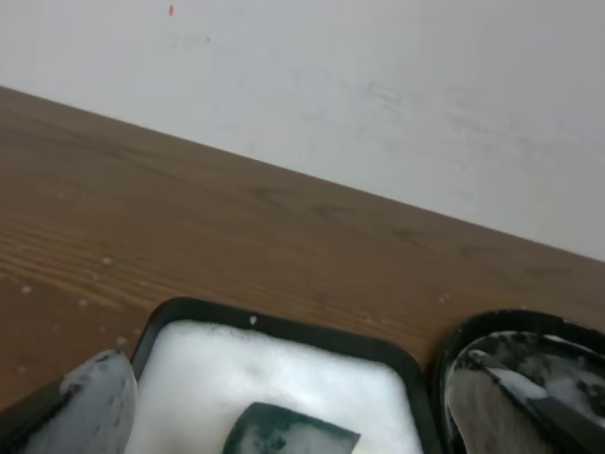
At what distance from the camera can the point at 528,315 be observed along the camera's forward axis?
1.392ft

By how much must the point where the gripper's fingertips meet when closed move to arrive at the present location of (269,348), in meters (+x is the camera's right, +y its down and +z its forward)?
(-0.020, 0.052, 0.193)

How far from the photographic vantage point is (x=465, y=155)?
22.77 inches

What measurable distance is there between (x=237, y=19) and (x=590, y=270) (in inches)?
24.13

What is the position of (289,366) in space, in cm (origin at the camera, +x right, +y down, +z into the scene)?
(-0.9, 9.6, 28.1)

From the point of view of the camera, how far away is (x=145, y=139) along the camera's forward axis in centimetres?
55.9

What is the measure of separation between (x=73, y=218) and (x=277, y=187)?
256 millimetres

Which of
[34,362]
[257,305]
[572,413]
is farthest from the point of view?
[257,305]

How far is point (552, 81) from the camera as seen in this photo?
20.74 inches

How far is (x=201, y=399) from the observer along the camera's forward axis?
0.243 meters

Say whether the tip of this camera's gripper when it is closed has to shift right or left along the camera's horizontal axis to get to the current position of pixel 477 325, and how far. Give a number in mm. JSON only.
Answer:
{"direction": "right", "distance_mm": 170}

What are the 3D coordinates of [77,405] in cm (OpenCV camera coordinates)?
(-4.1, 3.2, 7.3)

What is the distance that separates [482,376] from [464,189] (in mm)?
563

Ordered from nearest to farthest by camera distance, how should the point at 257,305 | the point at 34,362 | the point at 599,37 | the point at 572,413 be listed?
1. the point at 572,413
2. the point at 34,362
3. the point at 257,305
4. the point at 599,37

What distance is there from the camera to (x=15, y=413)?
0.062 metres

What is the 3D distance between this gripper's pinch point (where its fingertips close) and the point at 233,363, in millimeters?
189

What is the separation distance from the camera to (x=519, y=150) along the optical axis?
1.883 ft

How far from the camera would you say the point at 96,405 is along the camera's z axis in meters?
0.080

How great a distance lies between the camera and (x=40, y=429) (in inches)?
2.46

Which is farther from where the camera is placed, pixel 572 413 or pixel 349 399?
pixel 349 399

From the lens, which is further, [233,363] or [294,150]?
[294,150]

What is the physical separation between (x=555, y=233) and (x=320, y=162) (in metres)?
0.382

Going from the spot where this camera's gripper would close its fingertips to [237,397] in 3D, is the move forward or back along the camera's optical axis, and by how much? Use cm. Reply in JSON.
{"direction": "forward", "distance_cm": 15.5}

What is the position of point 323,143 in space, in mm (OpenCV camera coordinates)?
(29, -117, 575)

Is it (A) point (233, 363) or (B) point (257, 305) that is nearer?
(A) point (233, 363)

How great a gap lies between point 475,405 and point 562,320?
0.421m

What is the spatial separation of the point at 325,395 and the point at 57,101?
1.797ft
